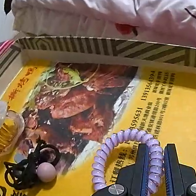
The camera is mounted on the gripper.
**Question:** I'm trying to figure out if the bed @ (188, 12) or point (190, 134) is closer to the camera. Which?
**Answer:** Point (190, 134).

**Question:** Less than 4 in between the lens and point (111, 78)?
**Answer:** No.

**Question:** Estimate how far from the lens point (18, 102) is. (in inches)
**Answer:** About 8.6 in.

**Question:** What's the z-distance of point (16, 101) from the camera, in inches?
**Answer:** About 8.7 in.

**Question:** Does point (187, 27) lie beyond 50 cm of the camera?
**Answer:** No.

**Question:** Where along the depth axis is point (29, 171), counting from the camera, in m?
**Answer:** About 0.140 m.

